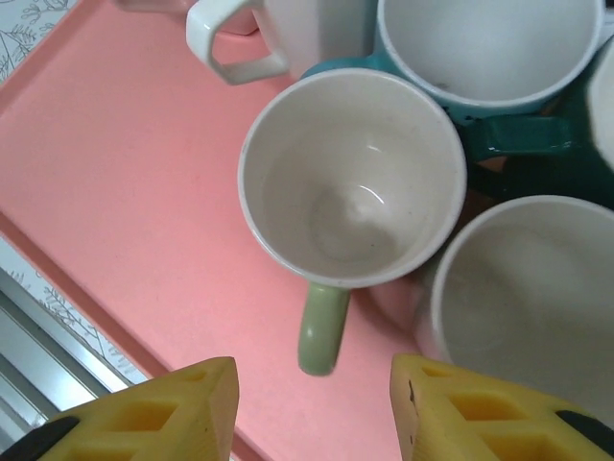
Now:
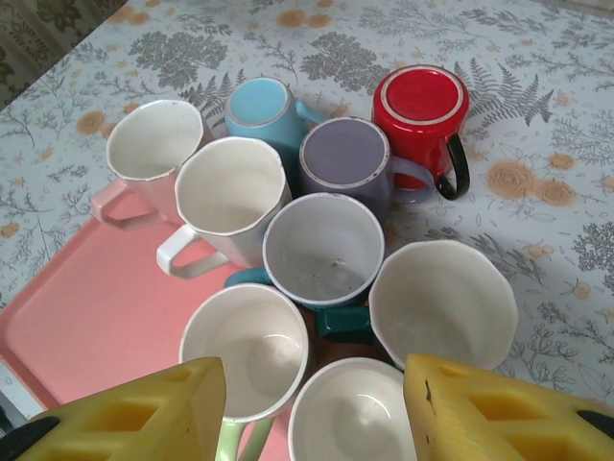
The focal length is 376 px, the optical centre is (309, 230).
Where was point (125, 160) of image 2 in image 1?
out of view
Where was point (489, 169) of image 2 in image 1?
out of view
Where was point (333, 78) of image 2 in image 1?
out of view
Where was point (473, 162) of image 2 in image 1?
out of view
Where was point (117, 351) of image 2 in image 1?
[123, 197]
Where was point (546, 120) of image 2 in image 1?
out of view
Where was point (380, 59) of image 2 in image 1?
out of view
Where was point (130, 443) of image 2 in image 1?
on the gripper
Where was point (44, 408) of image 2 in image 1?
[31, 263]
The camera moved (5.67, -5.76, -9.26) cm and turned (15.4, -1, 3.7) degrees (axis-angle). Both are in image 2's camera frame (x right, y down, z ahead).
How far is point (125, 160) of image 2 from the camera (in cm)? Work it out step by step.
Same point in image 1: out of view, so can't triangulate
Estimated depth ≈ 31.2 cm
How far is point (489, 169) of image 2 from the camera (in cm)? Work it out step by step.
Same point in image 1: out of view, so can't triangulate
Estimated depth ≈ 38.0 cm
